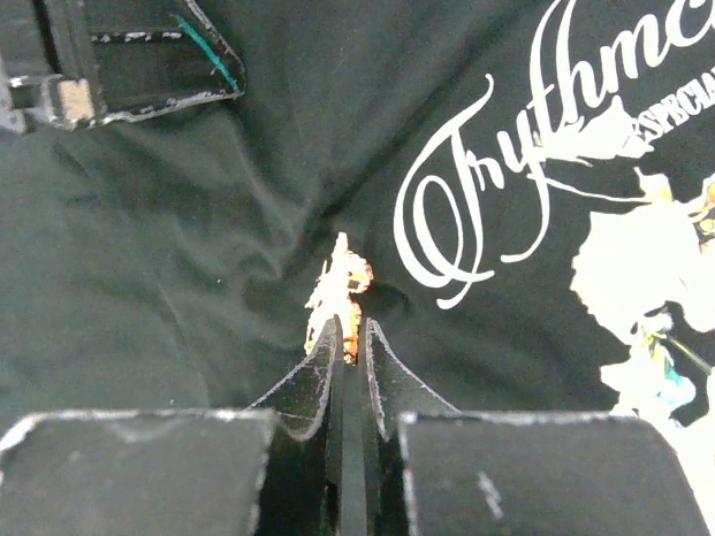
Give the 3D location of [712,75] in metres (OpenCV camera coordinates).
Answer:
(0.126, -0.068, 0.158)

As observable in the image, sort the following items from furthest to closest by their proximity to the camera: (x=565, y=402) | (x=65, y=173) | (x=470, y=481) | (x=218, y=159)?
1. (x=65, y=173)
2. (x=218, y=159)
3. (x=565, y=402)
4. (x=470, y=481)

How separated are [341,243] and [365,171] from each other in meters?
0.04

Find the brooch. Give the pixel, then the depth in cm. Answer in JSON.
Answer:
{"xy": [342, 284], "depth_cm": 15.5}

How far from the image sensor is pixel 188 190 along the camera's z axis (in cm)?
20.8

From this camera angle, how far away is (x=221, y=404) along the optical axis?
0.708 feet

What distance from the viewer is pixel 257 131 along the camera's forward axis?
0.20 metres

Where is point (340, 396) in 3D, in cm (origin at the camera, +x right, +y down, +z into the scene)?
(-0.3, 2.5, 8.8)

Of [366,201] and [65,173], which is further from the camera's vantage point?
[65,173]

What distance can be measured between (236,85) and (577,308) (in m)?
0.17

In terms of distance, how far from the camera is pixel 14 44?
10.4cm

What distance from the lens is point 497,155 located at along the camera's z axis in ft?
0.58

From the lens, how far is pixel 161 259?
0.22m

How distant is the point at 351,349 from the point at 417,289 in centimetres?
6.7

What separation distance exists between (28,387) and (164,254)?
12.0 centimetres

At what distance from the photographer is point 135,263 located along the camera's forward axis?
221mm

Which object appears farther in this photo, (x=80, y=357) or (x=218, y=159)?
(x=80, y=357)

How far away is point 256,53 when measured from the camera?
19.3 cm
